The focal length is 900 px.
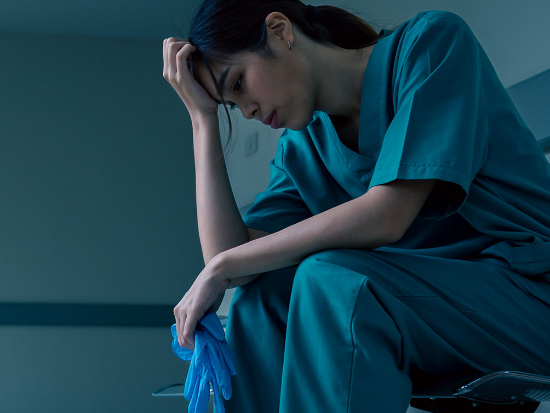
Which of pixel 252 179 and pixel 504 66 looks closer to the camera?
pixel 504 66

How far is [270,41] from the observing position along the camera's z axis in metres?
1.26

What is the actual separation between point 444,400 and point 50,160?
556cm

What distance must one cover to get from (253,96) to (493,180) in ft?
1.14

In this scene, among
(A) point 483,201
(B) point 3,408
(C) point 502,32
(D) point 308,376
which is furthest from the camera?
(B) point 3,408

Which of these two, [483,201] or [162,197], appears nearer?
[483,201]

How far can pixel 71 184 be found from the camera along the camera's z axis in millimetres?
6647

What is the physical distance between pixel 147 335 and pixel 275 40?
18.3 feet

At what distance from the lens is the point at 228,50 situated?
50.6 inches

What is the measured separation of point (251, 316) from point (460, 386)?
26 centimetres

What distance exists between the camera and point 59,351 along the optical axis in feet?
21.2

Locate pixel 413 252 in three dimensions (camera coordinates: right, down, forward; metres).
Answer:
(0.17, 0.06, 1.11)

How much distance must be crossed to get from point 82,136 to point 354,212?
5817mm

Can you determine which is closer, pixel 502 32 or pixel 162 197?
pixel 502 32

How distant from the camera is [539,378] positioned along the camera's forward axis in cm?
104

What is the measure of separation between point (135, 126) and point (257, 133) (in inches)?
128

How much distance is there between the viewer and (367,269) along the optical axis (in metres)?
1.01

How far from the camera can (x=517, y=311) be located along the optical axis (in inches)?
44.0

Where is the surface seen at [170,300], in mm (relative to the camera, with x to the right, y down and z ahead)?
(-789, 704, 6730)

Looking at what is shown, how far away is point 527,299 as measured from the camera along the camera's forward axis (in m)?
1.13

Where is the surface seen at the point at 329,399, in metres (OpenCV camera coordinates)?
(0.06, 0.20, 0.94)

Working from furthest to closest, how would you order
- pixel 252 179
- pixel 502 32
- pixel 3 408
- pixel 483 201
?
pixel 3 408
pixel 252 179
pixel 502 32
pixel 483 201

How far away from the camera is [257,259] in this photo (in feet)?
3.71
